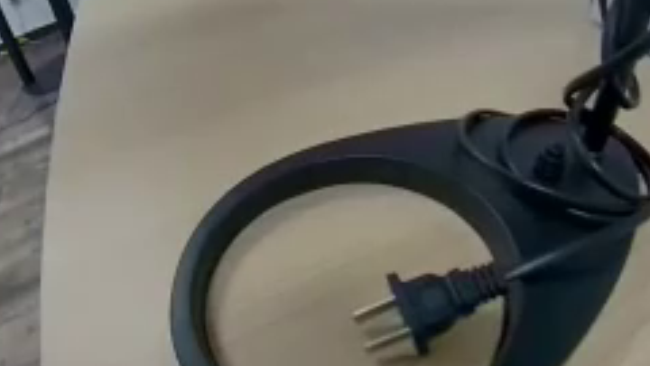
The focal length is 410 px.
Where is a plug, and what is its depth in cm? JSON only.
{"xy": [431, 305], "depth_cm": 13.3}
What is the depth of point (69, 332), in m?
0.15
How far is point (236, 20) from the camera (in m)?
0.35
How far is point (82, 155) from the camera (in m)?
0.23
